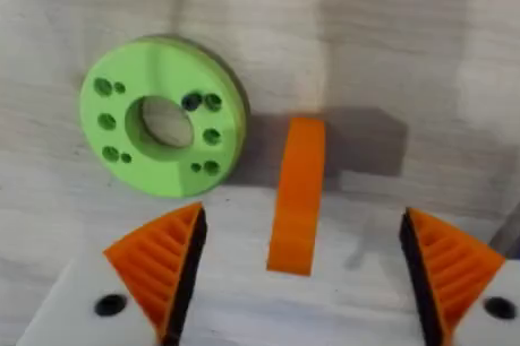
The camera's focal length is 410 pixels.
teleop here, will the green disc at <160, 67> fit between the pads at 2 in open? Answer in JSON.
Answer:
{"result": false}
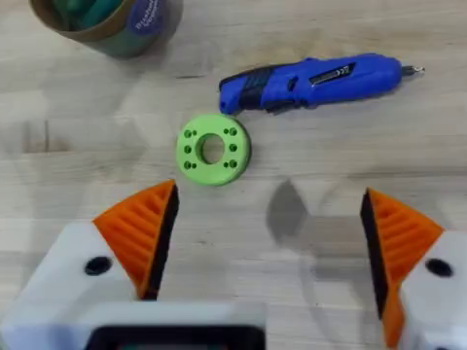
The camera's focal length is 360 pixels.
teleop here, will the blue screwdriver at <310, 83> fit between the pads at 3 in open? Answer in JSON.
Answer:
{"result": true}
